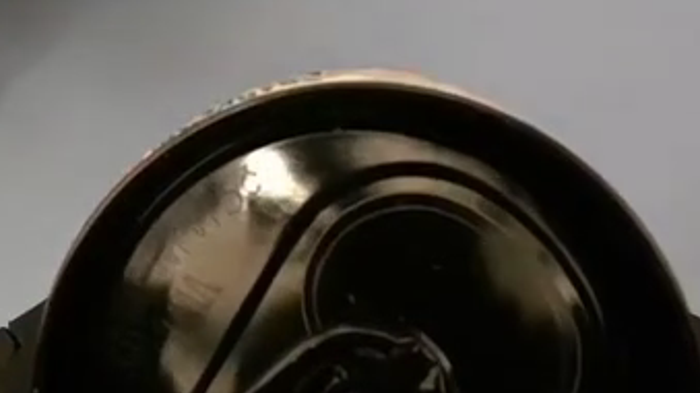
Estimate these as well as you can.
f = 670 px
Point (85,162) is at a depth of 7.5 in.
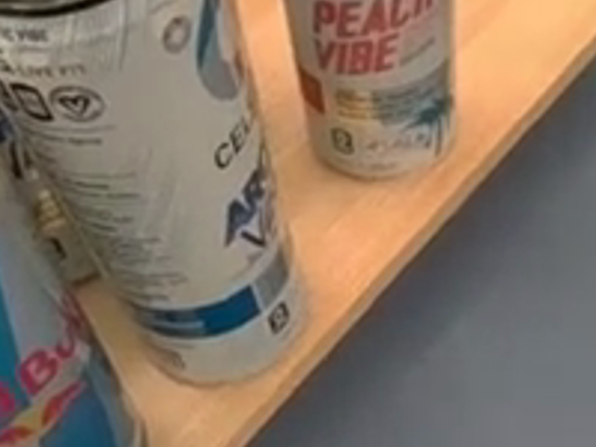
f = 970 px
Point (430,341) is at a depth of 14.7 in.
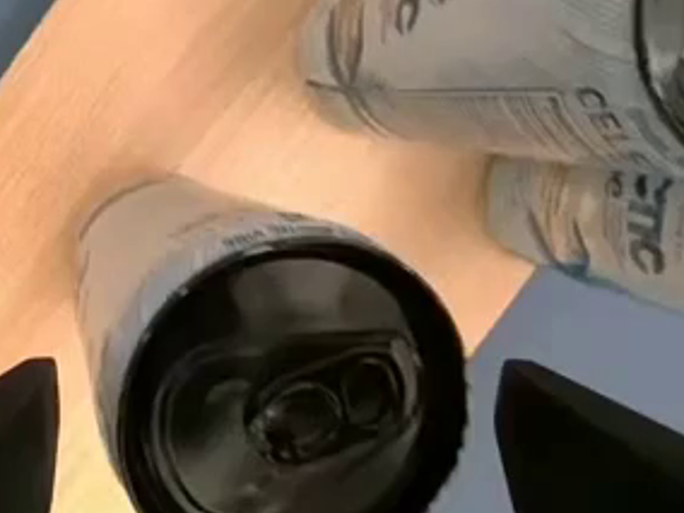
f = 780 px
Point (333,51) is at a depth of 9.6 in.
